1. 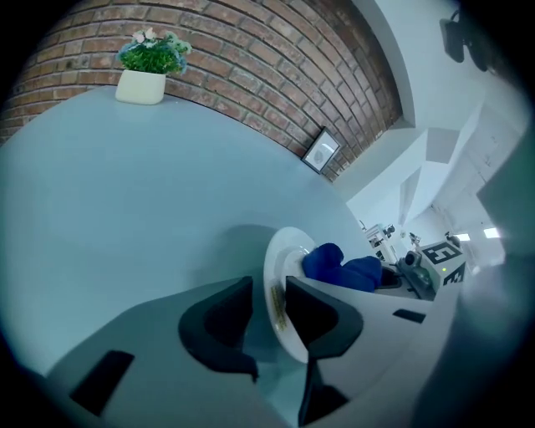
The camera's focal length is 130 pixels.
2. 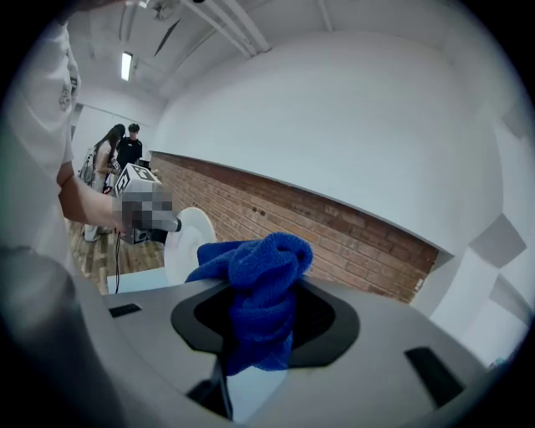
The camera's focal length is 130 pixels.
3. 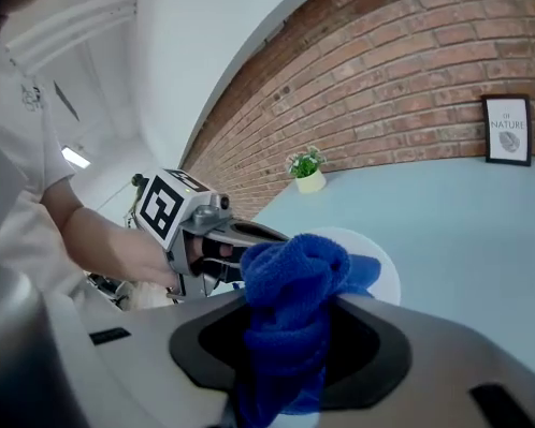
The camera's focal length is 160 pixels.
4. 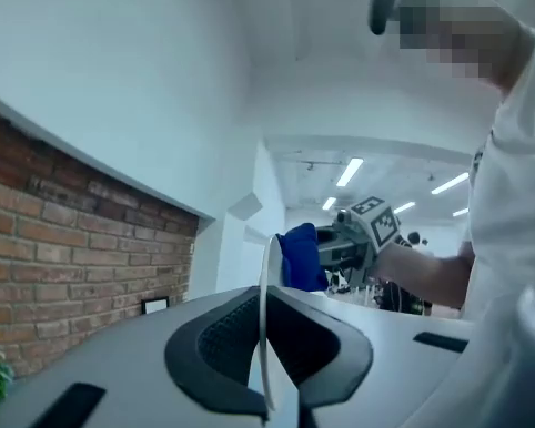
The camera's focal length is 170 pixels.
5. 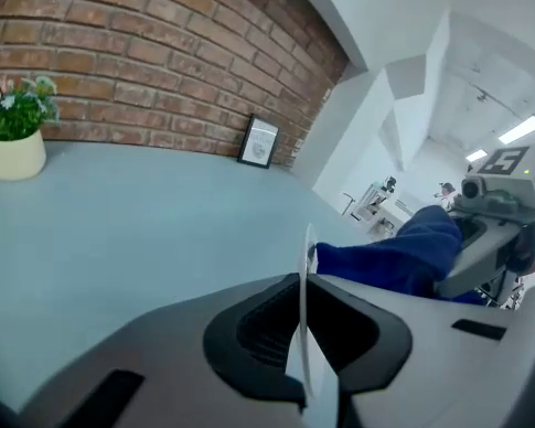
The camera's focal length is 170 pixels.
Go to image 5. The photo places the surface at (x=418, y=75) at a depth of 0.454 metres.
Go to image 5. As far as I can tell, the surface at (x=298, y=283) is 0.102 metres from the camera.
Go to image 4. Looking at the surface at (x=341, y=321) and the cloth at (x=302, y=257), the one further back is the cloth at (x=302, y=257).
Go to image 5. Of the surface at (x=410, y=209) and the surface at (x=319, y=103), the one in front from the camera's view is the surface at (x=319, y=103).
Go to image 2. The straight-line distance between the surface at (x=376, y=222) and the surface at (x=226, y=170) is 1.127 metres.
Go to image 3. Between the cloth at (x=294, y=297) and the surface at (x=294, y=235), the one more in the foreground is the cloth at (x=294, y=297).
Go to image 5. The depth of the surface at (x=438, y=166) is 2.929 metres.
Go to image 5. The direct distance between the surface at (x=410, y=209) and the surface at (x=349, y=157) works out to 2.524 metres.
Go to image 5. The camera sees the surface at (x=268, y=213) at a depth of 0.471 metres.
